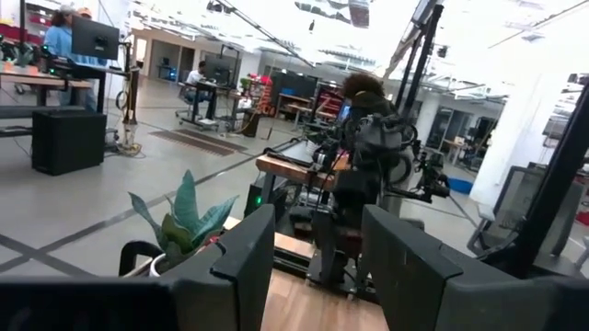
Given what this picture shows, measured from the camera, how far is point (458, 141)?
5.12 m

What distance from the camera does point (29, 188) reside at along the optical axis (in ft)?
8.15

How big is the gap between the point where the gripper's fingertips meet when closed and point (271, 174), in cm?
183.7

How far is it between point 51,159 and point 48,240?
1212 millimetres

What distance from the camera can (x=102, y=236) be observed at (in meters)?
2.09

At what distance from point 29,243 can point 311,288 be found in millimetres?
2073

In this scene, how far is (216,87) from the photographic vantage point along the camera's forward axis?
540.8cm

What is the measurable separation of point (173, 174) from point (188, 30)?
10.212 feet

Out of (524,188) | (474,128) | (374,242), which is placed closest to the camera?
(374,242)

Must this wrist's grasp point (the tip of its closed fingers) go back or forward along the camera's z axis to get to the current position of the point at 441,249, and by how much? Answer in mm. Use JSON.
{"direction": "back", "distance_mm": 39}

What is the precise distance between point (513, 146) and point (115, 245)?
507.0cm

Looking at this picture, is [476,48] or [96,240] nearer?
[96,240]

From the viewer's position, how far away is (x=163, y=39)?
536.2cm

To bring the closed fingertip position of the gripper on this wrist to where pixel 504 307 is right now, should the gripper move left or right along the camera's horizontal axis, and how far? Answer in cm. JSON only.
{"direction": "right", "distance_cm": 2.0}

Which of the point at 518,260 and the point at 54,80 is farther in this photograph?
the point at 54,80

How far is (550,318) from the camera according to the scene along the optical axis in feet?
0.12

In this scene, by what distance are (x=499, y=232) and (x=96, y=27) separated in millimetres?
4406

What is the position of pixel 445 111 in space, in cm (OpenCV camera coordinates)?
(255.3, -96.0, 505.6)

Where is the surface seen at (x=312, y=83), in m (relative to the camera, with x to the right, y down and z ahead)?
(0.291, -1.531, 5.383)

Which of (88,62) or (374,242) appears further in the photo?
(88,62)

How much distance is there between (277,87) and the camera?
547.2 cm

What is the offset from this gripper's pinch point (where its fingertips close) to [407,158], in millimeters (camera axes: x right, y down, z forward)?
(179, -35, 396)

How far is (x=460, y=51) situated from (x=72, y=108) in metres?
5.30

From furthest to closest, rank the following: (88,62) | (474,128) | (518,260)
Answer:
1. (474,128)
2. (88,62)
3. (518,260)

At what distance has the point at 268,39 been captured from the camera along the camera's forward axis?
17.329 feet

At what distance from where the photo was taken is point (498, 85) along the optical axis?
15.079 ft

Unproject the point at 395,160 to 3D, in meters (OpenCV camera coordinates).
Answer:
(0.170, -0.013, 0.510)
